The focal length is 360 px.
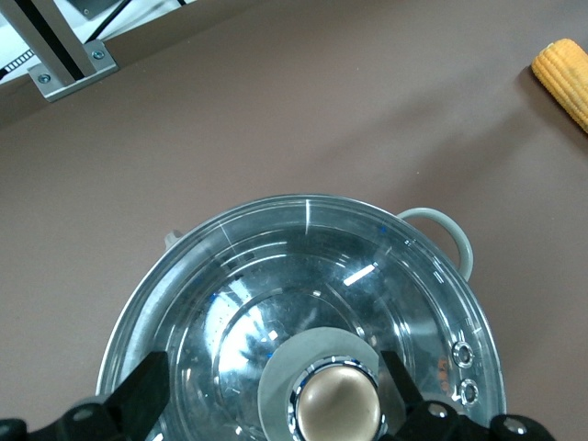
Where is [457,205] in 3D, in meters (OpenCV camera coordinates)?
(0.180, -0.022, 0.399)

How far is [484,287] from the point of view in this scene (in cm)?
37.8

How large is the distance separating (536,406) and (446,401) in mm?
226

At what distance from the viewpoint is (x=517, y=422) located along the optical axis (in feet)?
0.314

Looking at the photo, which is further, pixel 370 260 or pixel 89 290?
pixel 89 290

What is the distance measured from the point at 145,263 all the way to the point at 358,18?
38.9 cm

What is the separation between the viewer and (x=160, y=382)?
142 mm

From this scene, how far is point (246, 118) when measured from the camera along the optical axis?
1.288 feet

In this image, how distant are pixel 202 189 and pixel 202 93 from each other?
4.48 inches

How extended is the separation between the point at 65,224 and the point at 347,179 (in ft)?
0.941

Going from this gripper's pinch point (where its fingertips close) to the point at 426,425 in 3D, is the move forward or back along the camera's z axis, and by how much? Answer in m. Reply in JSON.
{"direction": "back", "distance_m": 0.067}

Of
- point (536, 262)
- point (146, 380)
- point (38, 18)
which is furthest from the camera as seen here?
point (536, 262)

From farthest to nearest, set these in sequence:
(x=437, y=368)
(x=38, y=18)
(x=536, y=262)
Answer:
(x=536, y=262)
(x=38, y=18)
(x=437, y=368)

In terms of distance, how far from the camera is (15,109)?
36.2 centimetres

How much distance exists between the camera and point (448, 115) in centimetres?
42.9

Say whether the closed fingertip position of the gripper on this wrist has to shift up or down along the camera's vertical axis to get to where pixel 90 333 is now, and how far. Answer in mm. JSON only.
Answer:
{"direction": "down", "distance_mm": 37}

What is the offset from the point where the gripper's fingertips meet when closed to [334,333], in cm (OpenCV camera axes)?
(3.0, -0.7, 1.6)

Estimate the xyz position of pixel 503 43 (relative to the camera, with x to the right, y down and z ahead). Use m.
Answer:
(0.276, -0.241, 0.471)

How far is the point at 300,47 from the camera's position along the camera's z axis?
16.79 inches

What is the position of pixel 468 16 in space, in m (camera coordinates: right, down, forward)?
(0.230, -0.279, 0.474)

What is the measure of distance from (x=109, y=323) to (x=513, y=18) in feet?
2.032

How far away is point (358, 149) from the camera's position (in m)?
0.401

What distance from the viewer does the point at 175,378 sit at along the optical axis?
0.698 feet

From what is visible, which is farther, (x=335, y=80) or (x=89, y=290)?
(x=335, y=80)

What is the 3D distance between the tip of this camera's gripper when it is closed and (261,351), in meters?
0.065

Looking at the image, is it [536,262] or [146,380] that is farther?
[536,262]

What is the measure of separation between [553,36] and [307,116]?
0.375 meters
